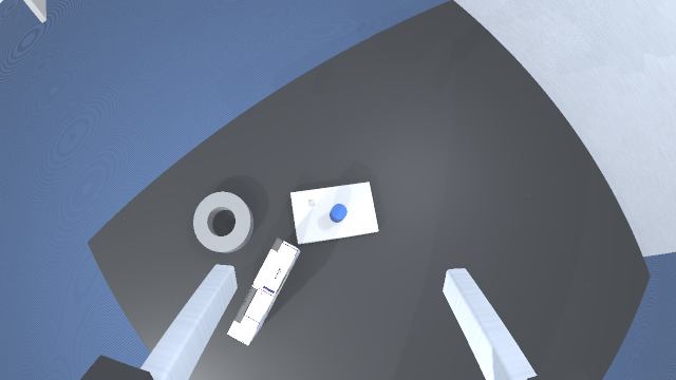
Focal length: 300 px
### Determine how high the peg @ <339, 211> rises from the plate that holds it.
2.3 centimeters

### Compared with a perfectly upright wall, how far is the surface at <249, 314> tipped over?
90 deg

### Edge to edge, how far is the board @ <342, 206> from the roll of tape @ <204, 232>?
4.5 centimeters

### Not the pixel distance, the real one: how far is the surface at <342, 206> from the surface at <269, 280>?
10.6 centimeters

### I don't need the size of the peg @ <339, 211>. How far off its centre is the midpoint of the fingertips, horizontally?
6.4 centimeters

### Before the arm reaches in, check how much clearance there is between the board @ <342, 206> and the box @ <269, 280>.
0.6 centimeters

